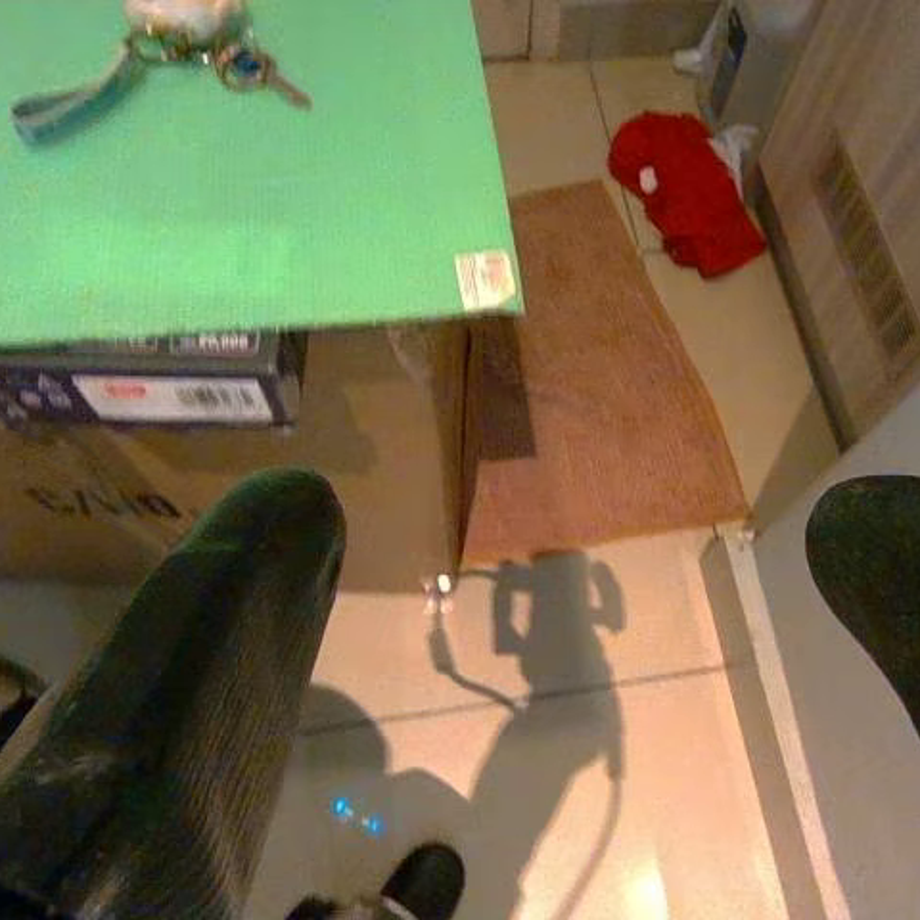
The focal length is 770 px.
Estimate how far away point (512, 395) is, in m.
0.90
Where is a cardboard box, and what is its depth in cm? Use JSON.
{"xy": [83, 503], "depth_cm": 58.6}
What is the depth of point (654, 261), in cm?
97.9
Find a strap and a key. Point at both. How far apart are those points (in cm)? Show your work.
Strap: at (45, 115), depth ≈ 34.6 cm
Key: at (246, 68), depth ≈ 37.6 cm
Difference across the image ≈ 8.8 cm
Depth difference = 37.6 − 34.6 = 3.0 cm
Straight-line distance = √(difference across the image² + depth difference²) = √(8.8² + 3.0²) = 9.3 cm
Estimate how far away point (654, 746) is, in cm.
76.3
